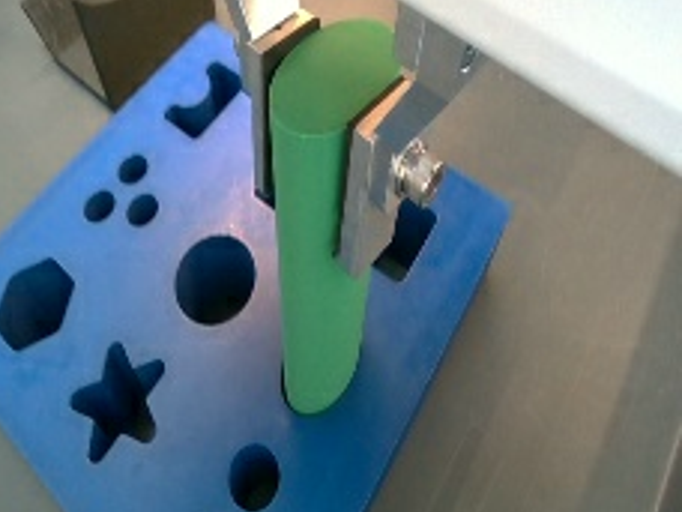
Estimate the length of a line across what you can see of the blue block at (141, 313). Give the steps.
Physical size: about 23.2 cm
Edges: (6, 232), (391, 463)
Size in pixels = sqrt((391 - 6)^2 + (463 - 232)^2) = 449 px
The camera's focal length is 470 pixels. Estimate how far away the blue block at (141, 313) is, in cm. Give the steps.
Distance from the camera = focal length * physical size / size in pixels = 470 * 23.2 / 449 = 24.3 cm
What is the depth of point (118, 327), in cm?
24.0
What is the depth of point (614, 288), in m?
0.29
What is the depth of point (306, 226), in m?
0.14
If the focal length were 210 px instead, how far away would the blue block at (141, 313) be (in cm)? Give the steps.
Distance from the camera = focal length * physical size / size in pixels = 210 * 23.2 / 449 = 10.9 cm
